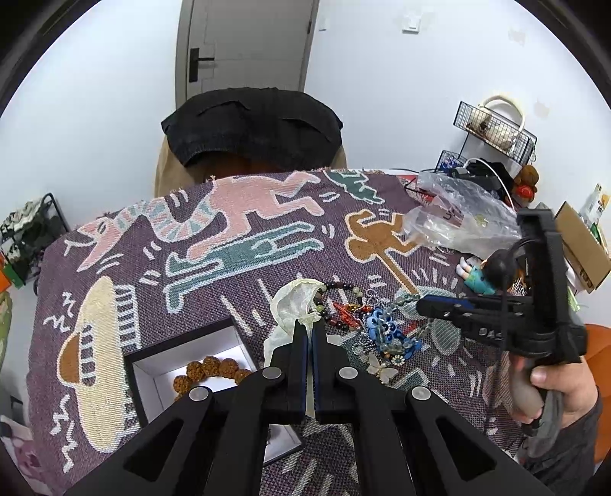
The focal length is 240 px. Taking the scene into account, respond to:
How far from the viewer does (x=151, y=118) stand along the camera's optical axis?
99.5cm

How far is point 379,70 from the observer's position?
80.7cm

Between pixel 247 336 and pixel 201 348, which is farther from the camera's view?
pixel 247 336

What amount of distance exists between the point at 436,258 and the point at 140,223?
49.8 cm

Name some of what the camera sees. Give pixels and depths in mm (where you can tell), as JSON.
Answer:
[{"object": "dark bead bracelet", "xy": [336, 301]}, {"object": "wire rack", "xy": [493, 130]}, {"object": "white butterfly charm", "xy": [382, 370], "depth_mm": 214}, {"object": "crumpled clear plastic bag", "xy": [458, 218]}, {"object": "cream sheer pouch", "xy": [296, 301], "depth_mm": 133}, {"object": "white-lined black box", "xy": [153, 366], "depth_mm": 160}]

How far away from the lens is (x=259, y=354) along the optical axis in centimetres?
21.6

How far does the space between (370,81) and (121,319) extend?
1312mm

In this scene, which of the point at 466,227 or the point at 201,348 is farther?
the point at 466,227

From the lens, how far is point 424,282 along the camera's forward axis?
31.4 centimetres

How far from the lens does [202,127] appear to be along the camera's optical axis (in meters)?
0.434

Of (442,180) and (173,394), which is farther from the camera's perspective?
(442,180)

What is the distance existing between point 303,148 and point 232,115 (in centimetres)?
19.8

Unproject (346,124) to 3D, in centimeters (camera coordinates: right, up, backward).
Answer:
(22.0, 80.4, -116.2)

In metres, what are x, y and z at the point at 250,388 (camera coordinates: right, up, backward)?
(-0.019, -0.041, -0.069)

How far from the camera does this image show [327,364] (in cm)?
8.7

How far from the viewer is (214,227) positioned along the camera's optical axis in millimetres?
331

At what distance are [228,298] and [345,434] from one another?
0.619ft

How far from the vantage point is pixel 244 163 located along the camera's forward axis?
569mm
